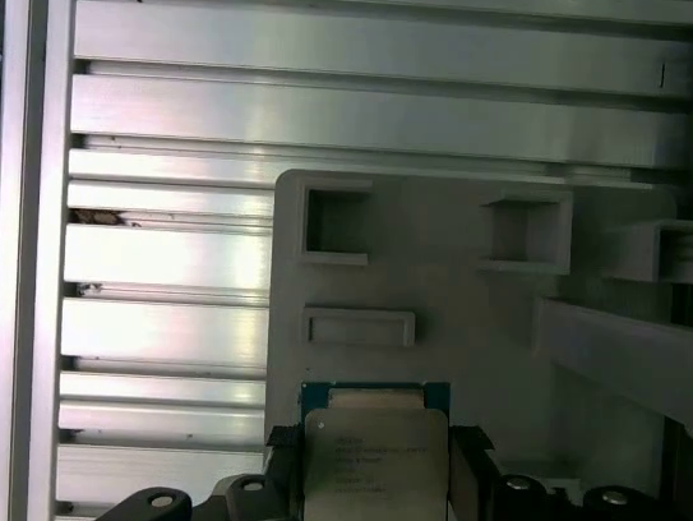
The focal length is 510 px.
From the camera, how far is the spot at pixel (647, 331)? It's 17.4 centimeters away.
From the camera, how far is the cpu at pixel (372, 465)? It's 14.4 centimeters away.
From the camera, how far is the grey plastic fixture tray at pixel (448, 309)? It's 26.7 centimeters away.
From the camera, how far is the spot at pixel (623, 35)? It's 27.2 centimeters away.
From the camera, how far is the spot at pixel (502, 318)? It's 26.8 centimeters away.
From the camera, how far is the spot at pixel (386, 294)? It's 26.5 centimeters away.
